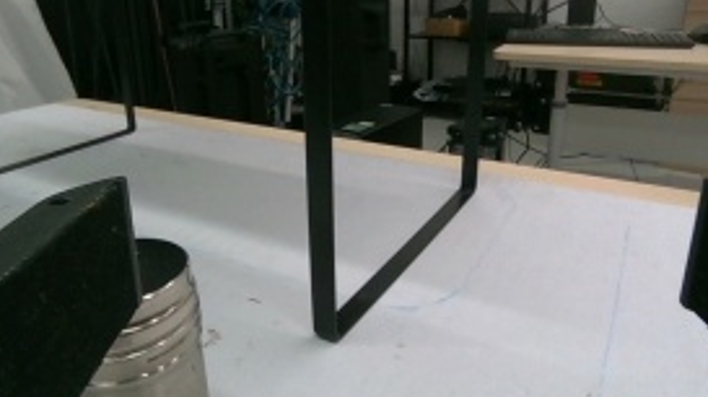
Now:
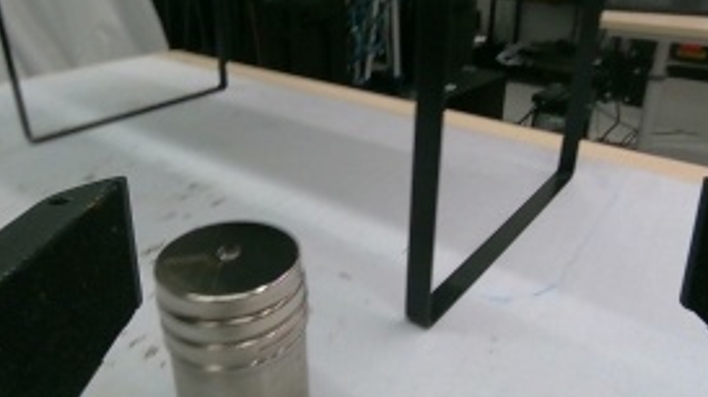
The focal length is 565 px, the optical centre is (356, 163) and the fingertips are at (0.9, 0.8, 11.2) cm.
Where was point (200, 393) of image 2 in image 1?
out of view
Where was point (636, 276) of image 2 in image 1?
[533, 276]
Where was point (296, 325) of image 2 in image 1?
[189, 334]
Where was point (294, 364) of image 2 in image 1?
[189, 375]
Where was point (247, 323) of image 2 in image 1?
[136, 332]
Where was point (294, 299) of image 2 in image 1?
[185, 307]
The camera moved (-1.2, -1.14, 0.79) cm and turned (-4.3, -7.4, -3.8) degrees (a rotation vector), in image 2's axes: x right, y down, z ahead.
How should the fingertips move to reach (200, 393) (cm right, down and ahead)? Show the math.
In image 1: out of view, so can't triangulate
Depth ≈ 15.0 cm
Right of the camera = (x − centre x) × depth ÷ focal length = (200 − 356) × 15.0 ÷ 565 = -4.1 cm
Down from the camera = (y − centre y) × depth ÷ focal length = (393 − 163) × 15.0 ÷ 565 = 6.1 cm
Offset = (right, down, depth) − fingertips = (-4.1, 6.1, 15.0) − (0.9, 0.8, 11.2) = (-5.0, 5.3, 3.8) cm
Between the fingers? no
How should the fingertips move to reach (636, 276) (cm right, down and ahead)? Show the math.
In image 1: (533, 276)
Lens distortion: small, but the shift is too small to rely on once the turn is undone
Depth ≈ 28.0 cm
Right of the camera = (x − centre x) × depth ÷ focal length = (636 − 356) × 28.0 ÷ 565 = 13.9 cm
Down from the camera = (y − centre y) × depth ÷ focal length = (276 − 163) × 28.0 ÷ 565 = 5.6 cm
Offset = (right, down, depth) − fingertips = (13.9, 5.6, 28.0) − (0.9, 0.8, 11.2) = (13.0, 4.8, 16.8) cm
Between the fingers? no
